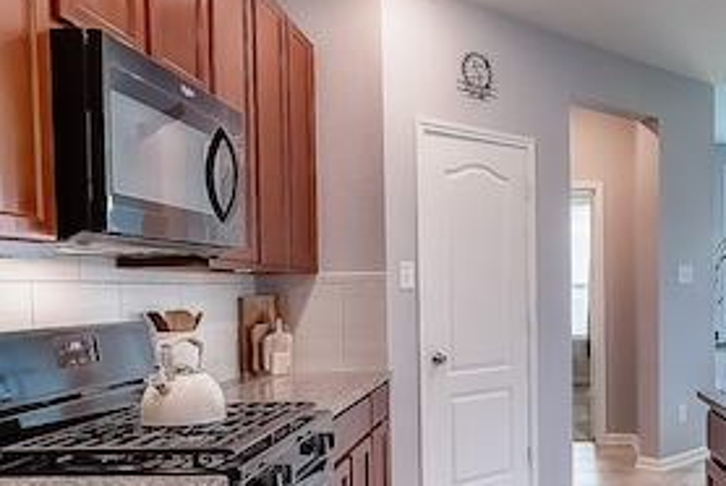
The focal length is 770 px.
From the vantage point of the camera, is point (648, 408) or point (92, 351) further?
point (648, 408)

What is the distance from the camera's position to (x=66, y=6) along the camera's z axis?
166cm

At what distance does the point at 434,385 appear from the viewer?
3.52m

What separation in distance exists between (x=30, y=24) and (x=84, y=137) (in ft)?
0.68

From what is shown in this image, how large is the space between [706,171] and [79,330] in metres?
4.14

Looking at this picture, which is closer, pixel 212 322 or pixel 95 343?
pixel 95 343

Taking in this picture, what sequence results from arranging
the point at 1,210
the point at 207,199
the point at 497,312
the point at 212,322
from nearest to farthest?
1. the point at 1,210
2. the point at 207,199
3. the point at 212,322
4. the point at 497,312

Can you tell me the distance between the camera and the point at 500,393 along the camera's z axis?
376 cm

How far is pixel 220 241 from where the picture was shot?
2.18m

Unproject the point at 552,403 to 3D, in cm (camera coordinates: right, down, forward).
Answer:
(103, 88, 401)

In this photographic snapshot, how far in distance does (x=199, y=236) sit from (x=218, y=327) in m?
1.12

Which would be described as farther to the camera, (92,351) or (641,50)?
(641,50)

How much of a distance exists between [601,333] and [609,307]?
8.1 inches

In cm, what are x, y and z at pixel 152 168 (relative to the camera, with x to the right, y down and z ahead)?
(-44, -16, 182)

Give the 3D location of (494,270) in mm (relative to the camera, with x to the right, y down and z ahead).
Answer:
(673, 140, 3788)

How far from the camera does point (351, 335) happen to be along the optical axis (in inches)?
135

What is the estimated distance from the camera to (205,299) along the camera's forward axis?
300cm

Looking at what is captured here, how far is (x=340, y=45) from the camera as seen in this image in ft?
11.6

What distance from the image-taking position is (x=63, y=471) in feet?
5.36

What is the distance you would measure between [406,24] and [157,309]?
1.71 metres

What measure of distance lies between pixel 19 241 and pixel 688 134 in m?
4.40

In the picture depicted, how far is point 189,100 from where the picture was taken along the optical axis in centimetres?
200

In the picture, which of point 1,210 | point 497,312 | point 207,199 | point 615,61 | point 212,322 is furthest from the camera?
point 615,61
